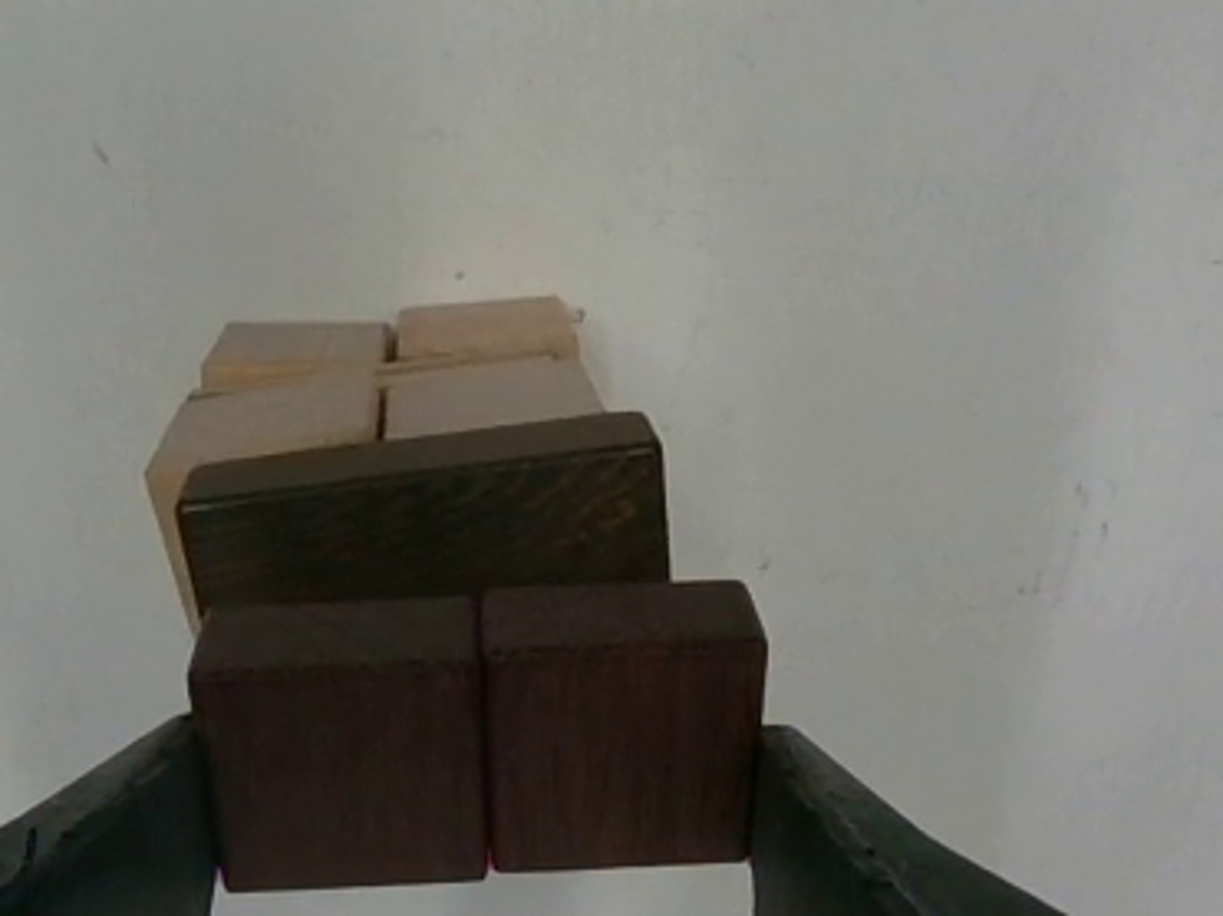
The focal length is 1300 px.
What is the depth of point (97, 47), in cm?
21.5
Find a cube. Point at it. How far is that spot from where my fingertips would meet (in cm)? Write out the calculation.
Where the fingertips would meet: pixel (485, 748), depth ≈ 14.9 cm
Cube: pixel (618, 690), depth ≈ 13.5 cm
Ahead = object depth − fingertip depth = 13.5 − 14.9 = -1.4 cm
Right of the fingertips ≈ 1.4 cm
Down from the fingertips ≈ -0.8 cm
Total distance = √(ahead² + right² + down²) = √((-1.4)² + 1.4² + (-0.8)²) = 2.1 cm
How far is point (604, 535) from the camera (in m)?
0.164
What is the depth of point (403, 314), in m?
0.232
